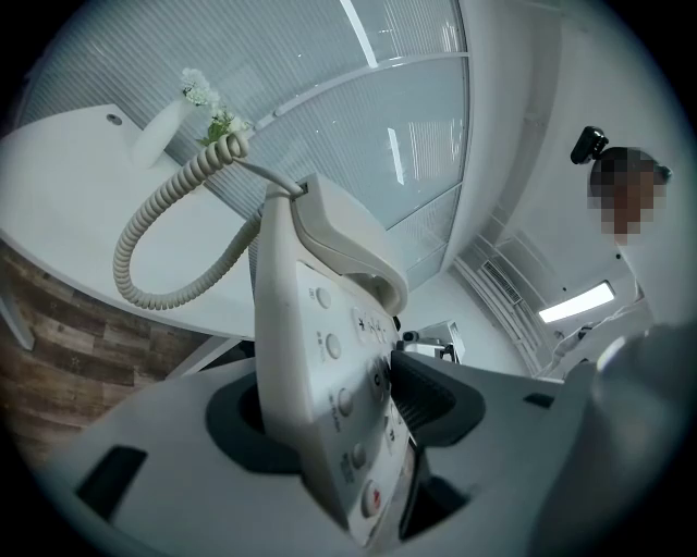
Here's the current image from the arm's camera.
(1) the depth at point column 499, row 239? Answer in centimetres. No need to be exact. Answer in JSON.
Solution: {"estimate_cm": 233}
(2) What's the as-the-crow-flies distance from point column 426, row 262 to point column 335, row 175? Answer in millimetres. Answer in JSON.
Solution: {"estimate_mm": 2068}
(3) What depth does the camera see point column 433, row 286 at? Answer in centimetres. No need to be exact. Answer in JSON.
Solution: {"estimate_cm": 322}
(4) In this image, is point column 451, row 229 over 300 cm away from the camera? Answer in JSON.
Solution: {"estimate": false}
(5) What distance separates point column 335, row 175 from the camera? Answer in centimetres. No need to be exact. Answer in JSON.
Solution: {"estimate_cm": 78}
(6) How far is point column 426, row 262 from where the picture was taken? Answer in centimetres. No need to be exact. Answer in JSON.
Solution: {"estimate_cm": 239}
